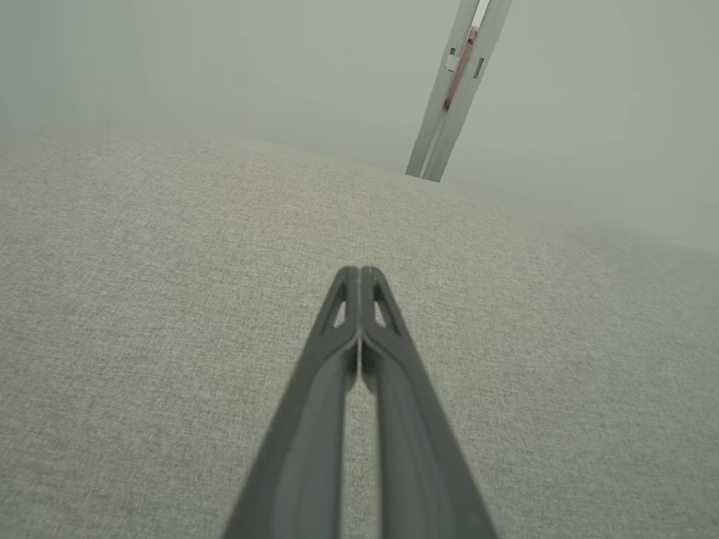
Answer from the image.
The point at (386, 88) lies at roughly twenty-nine inches from the camera.
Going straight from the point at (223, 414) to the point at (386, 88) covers twenty-seven inches.
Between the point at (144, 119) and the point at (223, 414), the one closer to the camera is the point at (223, 414).
